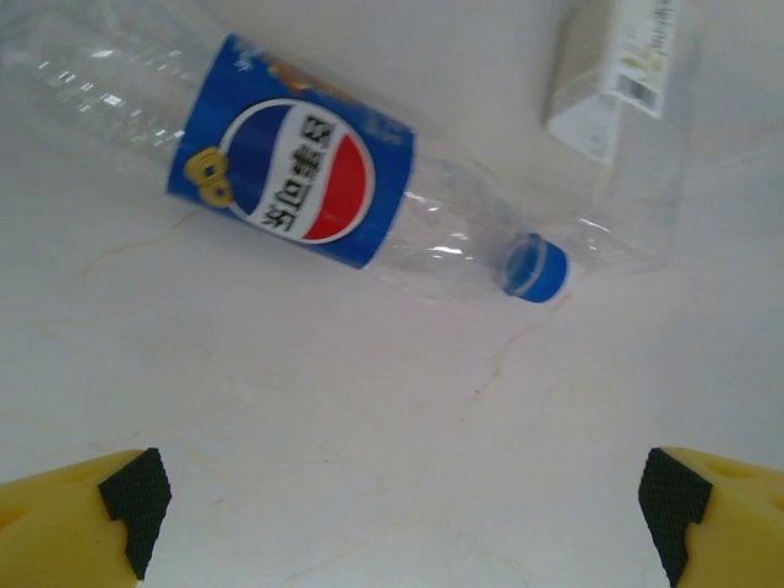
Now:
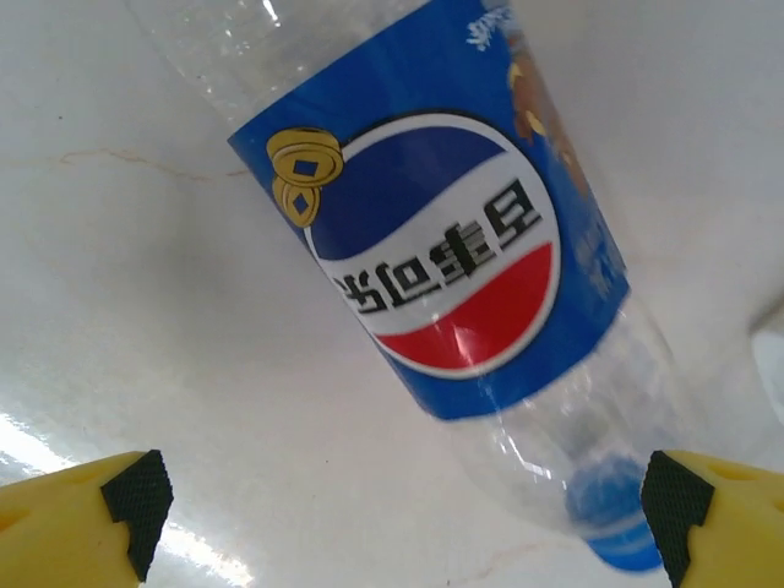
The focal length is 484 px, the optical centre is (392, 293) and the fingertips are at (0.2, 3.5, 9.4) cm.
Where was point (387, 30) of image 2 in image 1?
[202, 88]
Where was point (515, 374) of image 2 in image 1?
[379, 207]
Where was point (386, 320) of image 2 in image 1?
[300, 223]
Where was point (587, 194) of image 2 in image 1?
[357, 103]
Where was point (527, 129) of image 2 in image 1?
[297, 89]
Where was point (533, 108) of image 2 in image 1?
[295, 79]
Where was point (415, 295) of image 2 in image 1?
[302, 197]
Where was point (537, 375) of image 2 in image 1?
[391, 200]
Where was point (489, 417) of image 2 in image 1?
[386, 241]
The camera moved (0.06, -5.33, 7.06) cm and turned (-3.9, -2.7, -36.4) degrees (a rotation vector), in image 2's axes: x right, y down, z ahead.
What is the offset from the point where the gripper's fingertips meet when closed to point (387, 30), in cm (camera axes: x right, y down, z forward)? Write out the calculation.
In image 1: (202, 88)
Lens distortion: small
Corrected for the turn = (202, 88) rotated by (3.9, 2.7, 36.4) degrees = (392, -17)
Disparity in y = -17 − 30 = -47 px
Pixels from centre = -17 − 293 = -310 px
Depth = (focal length × move down − pixels from centre × move ahead) ÷ disparity = (484 × (-5.33) − (-310) × 7.06) ÷ (-47) = (-2579.72 − (-2188.6)) ÷ (-47) = -391.12 ÷ (-47) = 8.3 cm
Right of the camera = (x − centre x) × depth ÷ focal length = (387 − 392) × 8.3 ÷ 484 = -0.1 cm
Down from the camera = (y − centre y) × depth ÷ focal length = (30 − 293) × 8.3 ÷ 484 = -4.5 cm
From the fingertips = (right, down, depth) − fingertips = (-0.1, -4.5, 8.3) − (0.2, 3.5, 9.4) = (-0.3, -8.0, -1.1) cm
Would closing now pinch that exact spot? no
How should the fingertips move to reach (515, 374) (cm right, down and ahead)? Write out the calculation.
In image 1: (379, 207)
Lens distortion: small
Corrected for the turn = (379, 207) rotated by (3.9, 2.7, 36.4) degrees = (465, 191)
Disparity in y = 191 − 374 = -183 px
Pixels from centre = 191 − 293 = -102 px
Depth = (focal length × move down − pixels from centre × move ahead) ÷ disparity = (484 × (-5.33) − (-102) × 7.06) ÷ (-183) = (-2579.72 − (-720.12)) ÷ (-183) = -1859.6 ÷ (-183) = 10.2 cm
Right of the camera = (x − centre x) × depth ÷ focal length = (515 − 392) × 10.2 ÷ 484 = 2.6 cm
Down from the camera = (y − centre y) × depth ÷ focal length = (374 − 293) × 10.2 ÷ 484 = 1.7 cm
From the fingertips = (right, down, depth) − fingertips = (2.6, 1.7, 10.2) − (0.2, 3.5, 9.4) = (2.4, -1.8, 0.8) cm
Would closing now pinch that exact spot? no
